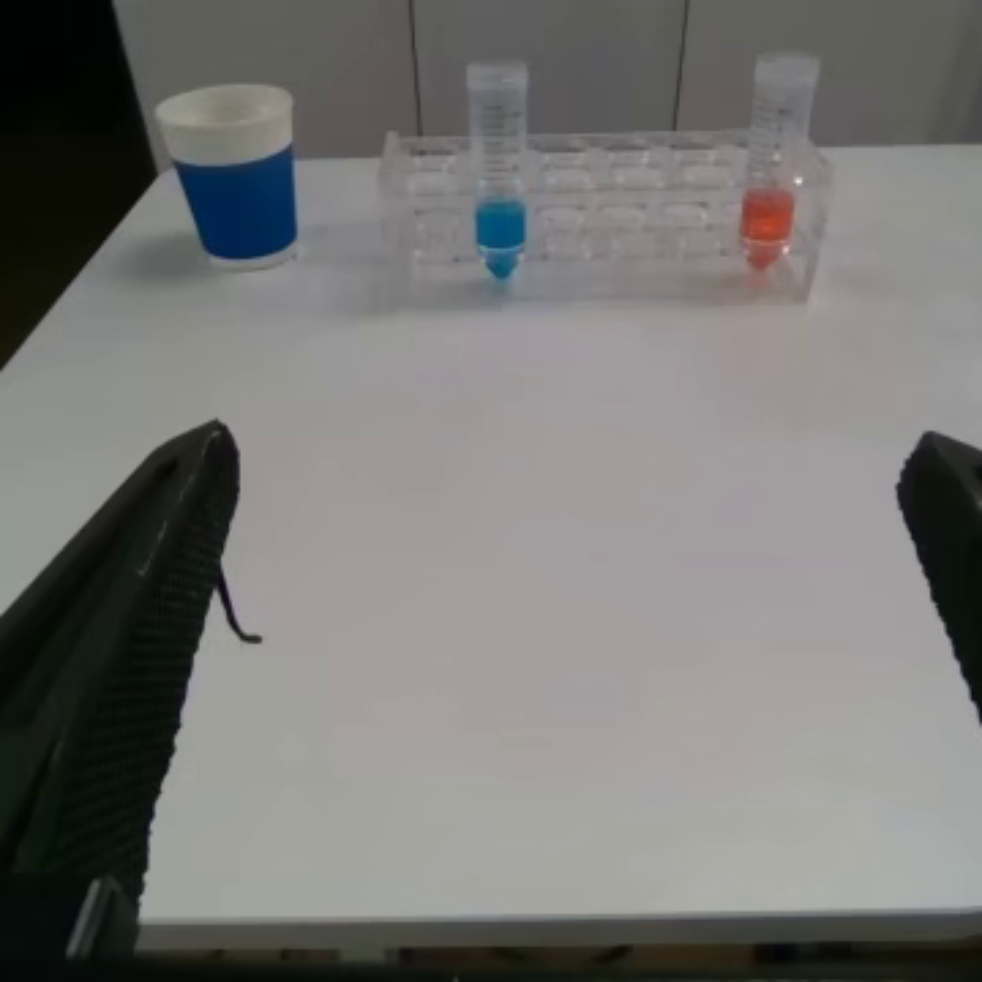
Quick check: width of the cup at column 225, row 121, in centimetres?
6.3 centimetres

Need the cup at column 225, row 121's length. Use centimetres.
10.8 centimetres

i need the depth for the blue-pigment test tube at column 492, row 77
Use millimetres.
445 millimetres

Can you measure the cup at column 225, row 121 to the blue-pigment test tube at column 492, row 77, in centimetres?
18.0 centimetres

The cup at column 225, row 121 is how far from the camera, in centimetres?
52.7 centimetres

